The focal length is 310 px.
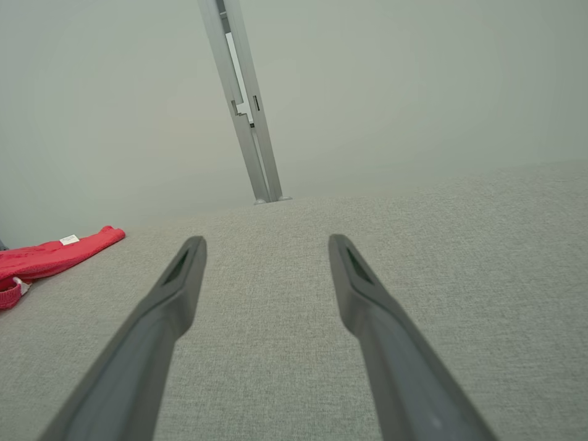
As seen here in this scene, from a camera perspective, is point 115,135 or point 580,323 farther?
point 115,135

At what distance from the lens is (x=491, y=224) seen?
34.1cm

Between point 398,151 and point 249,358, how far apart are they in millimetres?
648

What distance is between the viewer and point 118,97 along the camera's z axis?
28.35 inches

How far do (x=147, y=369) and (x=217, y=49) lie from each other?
74.7cm

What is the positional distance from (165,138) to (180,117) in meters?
0.075

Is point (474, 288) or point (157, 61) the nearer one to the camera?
point (474, 288)

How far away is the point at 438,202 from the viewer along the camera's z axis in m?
0.402

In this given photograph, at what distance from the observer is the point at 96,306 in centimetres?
33.2

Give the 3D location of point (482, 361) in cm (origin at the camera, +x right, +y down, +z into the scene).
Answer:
(12.5, 9.4, 21.5)

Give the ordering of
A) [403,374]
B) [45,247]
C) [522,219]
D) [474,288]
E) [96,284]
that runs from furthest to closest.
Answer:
[45,247] → [96,284] → [522,219] → [474,288] → [403,374]

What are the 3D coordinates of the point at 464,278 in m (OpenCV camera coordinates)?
(0.146, 0.050, 0.280)

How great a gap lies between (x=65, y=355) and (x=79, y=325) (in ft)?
0.127

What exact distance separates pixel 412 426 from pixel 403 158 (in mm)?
771

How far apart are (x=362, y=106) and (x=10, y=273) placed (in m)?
0.727

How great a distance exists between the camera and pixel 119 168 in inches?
32.20

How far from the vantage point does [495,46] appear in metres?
0.641

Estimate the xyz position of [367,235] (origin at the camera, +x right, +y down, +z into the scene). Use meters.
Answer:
(0.082, 0.017, 0.357)

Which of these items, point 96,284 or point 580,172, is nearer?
point 96,284

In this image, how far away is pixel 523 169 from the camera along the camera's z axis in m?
0.455

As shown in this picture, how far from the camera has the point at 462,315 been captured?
0.814 feet

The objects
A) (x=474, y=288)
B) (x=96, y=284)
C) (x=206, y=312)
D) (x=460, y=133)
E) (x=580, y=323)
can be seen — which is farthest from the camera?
(x=460, y=133)

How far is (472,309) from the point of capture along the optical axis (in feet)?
0.823
